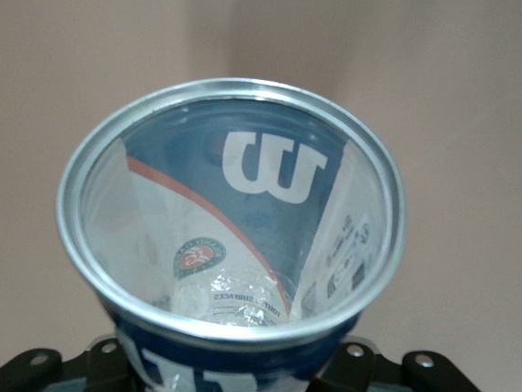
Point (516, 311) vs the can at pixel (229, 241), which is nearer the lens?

the can at pixel (229, 241)

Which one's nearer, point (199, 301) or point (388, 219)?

point (388, 219)

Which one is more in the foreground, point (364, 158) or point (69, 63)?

point (364, 158)

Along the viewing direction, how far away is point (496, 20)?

196 mm

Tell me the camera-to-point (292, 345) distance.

76 mm

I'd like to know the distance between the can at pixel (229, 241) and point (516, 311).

268 mm

